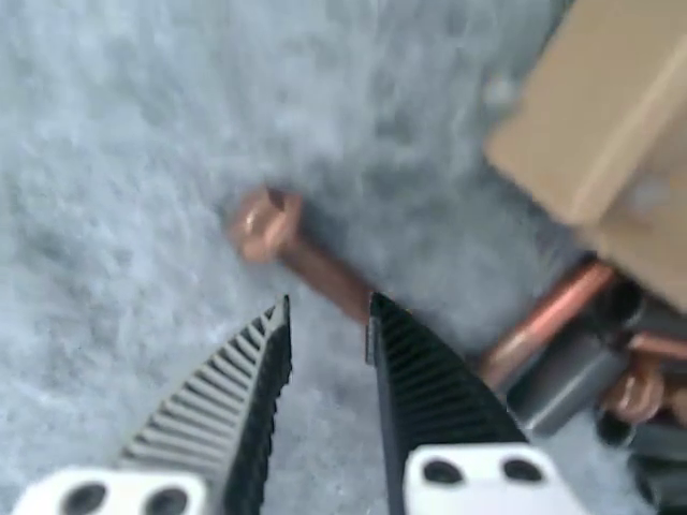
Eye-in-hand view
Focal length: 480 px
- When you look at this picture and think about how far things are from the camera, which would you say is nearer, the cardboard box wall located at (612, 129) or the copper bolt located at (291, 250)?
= cardboard box wall
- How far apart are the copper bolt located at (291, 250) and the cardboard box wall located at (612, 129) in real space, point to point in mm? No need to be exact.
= 71
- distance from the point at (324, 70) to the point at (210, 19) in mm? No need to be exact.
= 25
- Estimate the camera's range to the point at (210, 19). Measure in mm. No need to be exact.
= 99
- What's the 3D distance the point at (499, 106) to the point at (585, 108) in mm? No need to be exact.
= 24
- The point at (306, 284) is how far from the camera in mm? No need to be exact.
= 128
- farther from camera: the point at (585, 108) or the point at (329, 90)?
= point at (329, 90)
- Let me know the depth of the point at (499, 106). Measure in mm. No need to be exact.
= 105
